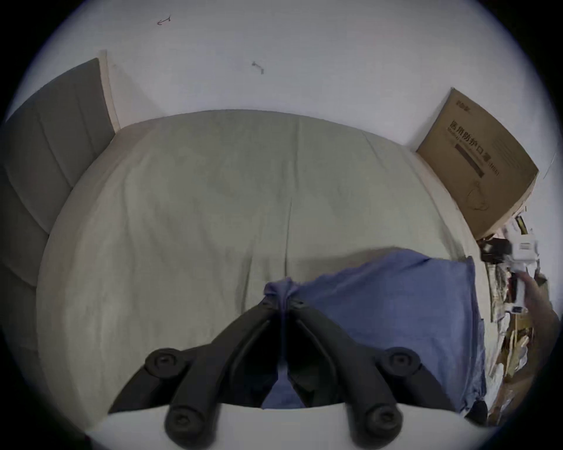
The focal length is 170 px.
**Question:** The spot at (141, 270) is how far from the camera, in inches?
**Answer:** 6.6 in

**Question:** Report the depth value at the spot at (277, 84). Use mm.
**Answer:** 448 mm

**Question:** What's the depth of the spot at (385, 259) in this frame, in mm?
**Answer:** 258 mm

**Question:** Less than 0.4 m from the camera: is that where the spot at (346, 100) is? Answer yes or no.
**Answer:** No

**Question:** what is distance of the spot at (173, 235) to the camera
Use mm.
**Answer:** 206 mm

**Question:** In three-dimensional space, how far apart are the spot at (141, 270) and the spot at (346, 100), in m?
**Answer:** 0.783 m

